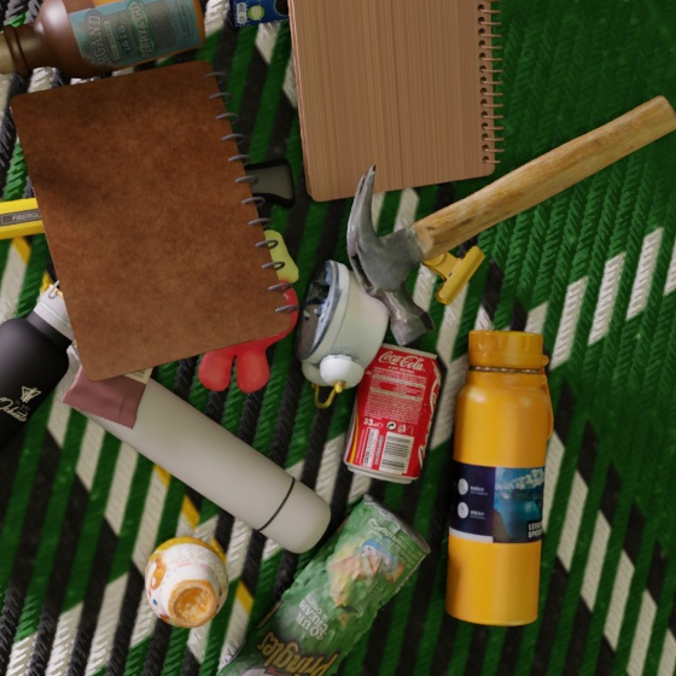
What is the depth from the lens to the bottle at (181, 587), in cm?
83.8
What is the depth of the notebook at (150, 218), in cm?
83.7
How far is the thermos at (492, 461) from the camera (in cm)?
91.2
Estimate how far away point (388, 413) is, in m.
0.859
